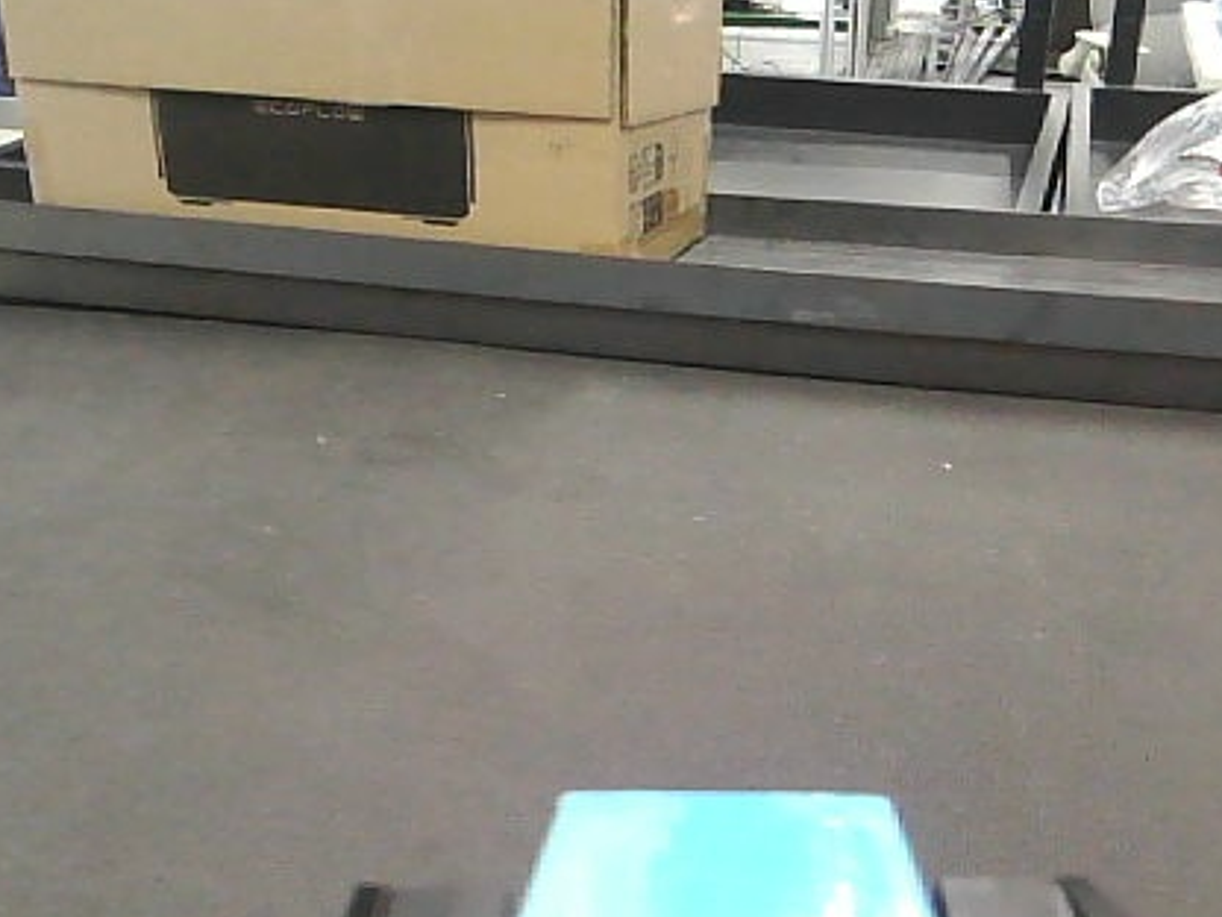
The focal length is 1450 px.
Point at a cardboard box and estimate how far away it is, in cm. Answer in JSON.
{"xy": [512, 92], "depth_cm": 100.2}
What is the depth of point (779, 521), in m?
0.865
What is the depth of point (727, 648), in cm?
75.1
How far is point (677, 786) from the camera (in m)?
0.654
